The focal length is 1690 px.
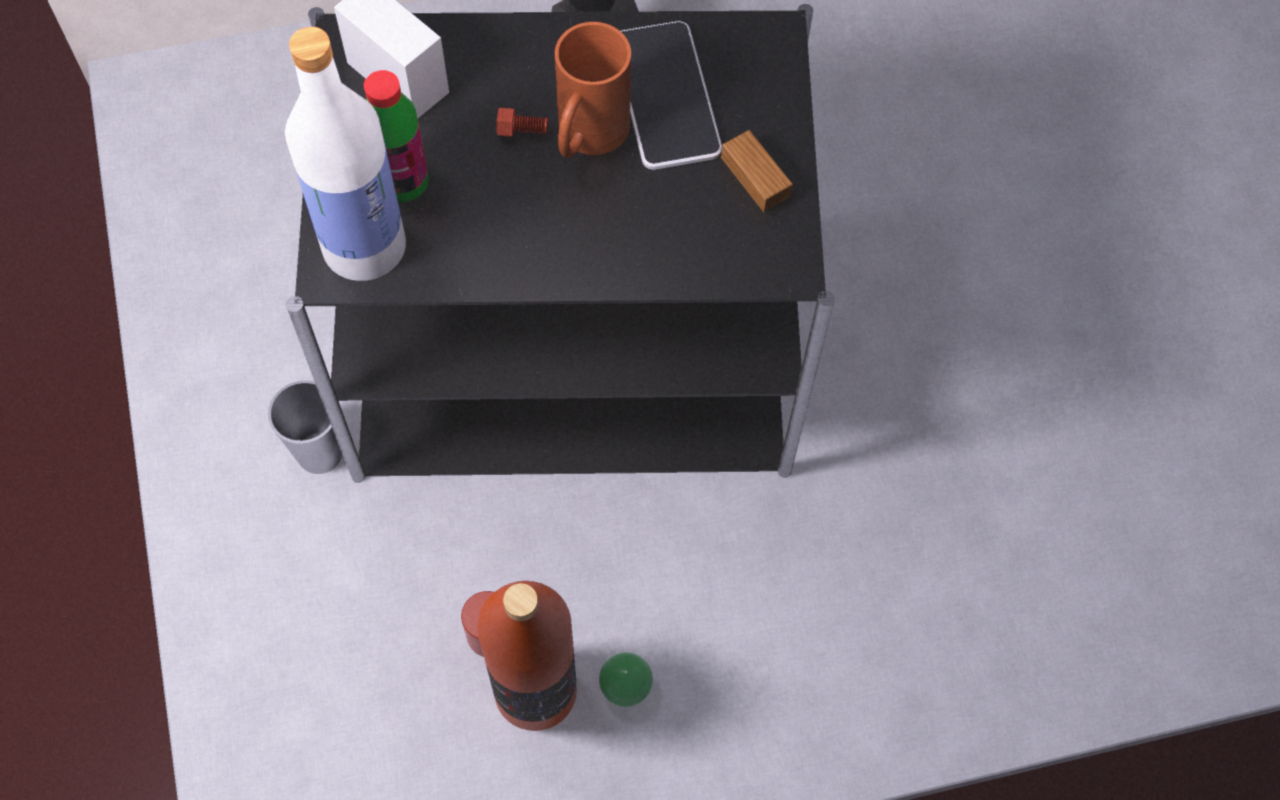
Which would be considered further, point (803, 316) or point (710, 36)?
point (803, 316)

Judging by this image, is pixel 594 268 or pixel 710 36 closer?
pixel 594 268

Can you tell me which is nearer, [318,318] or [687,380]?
[687,380]

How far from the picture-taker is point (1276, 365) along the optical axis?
196.1 cm

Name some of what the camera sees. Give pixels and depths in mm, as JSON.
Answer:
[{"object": "box", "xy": [394, 48], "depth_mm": 1523}, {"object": "cup", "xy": [304, 422], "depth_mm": 1878}]

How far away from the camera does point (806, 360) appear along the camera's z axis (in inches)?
64.04

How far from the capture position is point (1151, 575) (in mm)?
1853

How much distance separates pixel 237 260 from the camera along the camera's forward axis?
2001mm

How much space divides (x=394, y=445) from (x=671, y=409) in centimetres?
31.5

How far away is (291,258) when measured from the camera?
78.85 inches

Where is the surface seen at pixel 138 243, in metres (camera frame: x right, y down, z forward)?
(-0.595, -0.186, 2.009)

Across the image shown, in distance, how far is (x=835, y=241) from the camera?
2022 mm

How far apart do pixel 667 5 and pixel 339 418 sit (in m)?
0.761

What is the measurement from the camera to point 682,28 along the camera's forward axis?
1.632 metres

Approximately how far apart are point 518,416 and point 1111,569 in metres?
0.678

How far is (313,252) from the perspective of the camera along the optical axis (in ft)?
5.034

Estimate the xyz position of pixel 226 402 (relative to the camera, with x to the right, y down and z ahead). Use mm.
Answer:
(-470, 3, 1924)

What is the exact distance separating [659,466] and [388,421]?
1.019ft
